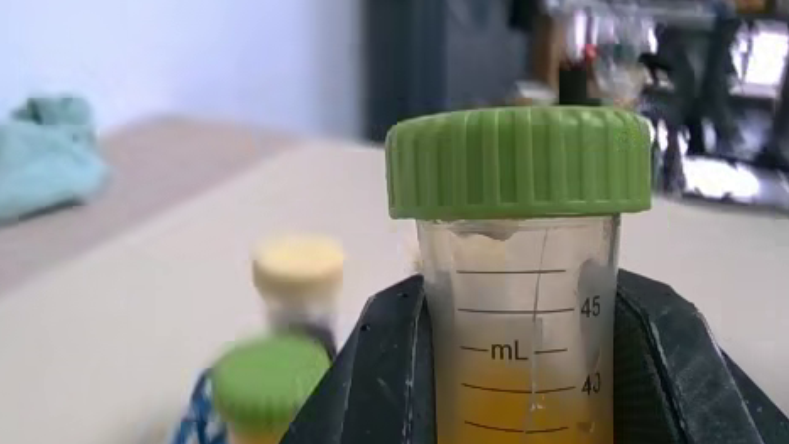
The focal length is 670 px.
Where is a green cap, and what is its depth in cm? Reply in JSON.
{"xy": [516, 161], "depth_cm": 7.4}
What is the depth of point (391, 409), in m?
0.067
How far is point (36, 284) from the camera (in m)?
0.450
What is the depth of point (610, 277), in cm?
8.4
